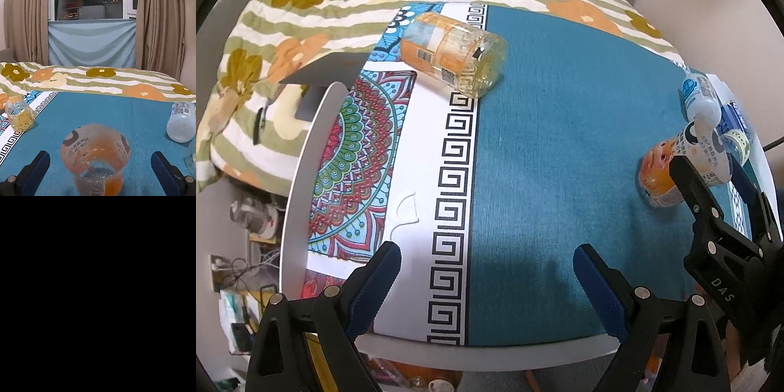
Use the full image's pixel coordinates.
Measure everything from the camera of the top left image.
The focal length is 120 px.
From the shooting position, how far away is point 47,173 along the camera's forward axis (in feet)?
0.491

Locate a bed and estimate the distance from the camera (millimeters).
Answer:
(99, 78), 961 millimeters

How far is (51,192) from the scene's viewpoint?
0.402ft

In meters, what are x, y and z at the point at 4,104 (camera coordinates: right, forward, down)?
(-0.682, 0.721, 0.016)

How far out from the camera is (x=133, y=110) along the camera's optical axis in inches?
11.51

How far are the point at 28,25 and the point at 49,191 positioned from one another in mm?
1643

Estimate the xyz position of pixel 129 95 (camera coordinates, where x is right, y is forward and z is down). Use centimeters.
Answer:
(19.7, 75.7, -2.1)

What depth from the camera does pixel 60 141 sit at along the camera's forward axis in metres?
0.209

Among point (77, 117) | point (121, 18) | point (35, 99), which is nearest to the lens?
point (77, 117)

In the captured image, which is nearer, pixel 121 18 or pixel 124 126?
pixel 124 126

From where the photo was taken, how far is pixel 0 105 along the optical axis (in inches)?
27.34

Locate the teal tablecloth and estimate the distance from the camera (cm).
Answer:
(109,111), 29.0 cm

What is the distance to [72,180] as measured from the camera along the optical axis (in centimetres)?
14.2

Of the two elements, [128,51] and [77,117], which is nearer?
[77,117]

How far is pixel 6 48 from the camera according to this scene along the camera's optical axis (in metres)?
1.250

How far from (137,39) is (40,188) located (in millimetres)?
1467

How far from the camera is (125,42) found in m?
1.388

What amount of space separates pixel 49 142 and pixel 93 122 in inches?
3.92

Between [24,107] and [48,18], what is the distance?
1583mm
